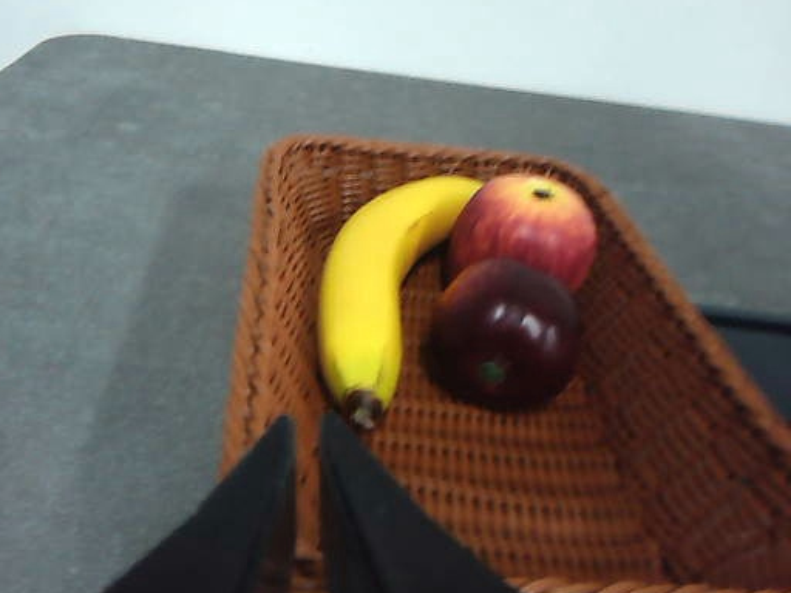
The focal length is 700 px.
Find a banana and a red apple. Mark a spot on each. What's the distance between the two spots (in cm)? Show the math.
Banana: pixel (366, 298), depth ≈ 30.4 cm
Red apple: pixel (526, 223), depth ≈ 33.1 cm
Offset across the image ≈ 8.4 cm
Depth offset = 33.1 − 30.4 = 2.7 cm
Distance = √(offset across the image² + depth offset²) = √(8.4² + 2.7²) = 8.8 cm
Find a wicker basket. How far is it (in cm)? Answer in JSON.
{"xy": [264, 298], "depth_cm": 27.4}
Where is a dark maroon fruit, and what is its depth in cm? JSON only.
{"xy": [505, 334], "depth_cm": 28.5}
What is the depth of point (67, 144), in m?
0.500
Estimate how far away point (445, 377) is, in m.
0.313
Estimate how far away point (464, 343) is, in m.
0.293
